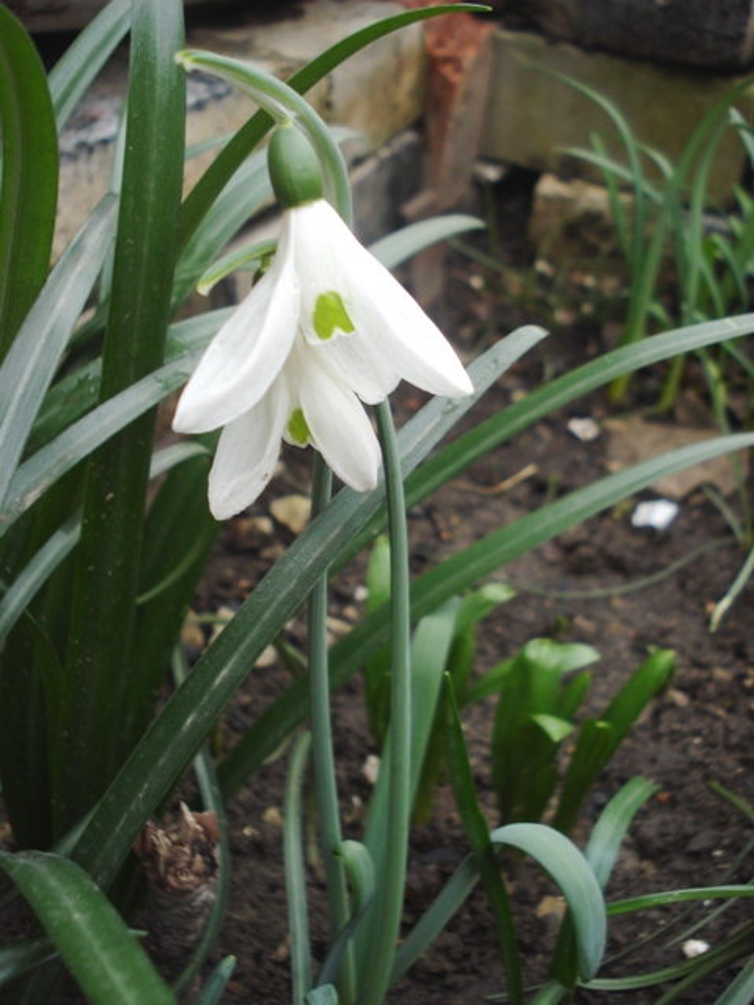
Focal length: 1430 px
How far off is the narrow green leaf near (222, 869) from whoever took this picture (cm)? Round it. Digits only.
27
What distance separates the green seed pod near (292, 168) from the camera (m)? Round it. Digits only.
0.19
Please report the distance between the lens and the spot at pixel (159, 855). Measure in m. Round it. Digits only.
0.25
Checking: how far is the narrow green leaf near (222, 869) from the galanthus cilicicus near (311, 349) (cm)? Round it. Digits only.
12
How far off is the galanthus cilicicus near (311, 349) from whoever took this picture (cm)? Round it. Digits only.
20
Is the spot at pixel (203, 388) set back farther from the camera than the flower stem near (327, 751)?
No.
